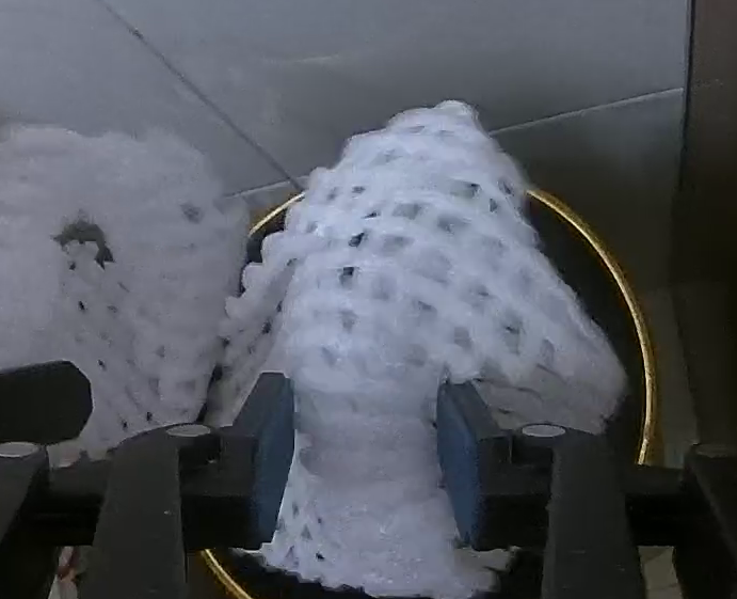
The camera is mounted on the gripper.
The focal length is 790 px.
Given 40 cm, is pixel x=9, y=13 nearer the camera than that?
yes
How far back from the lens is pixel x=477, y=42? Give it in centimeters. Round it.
28
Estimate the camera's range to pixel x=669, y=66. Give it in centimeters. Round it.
31
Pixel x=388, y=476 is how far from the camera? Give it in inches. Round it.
5
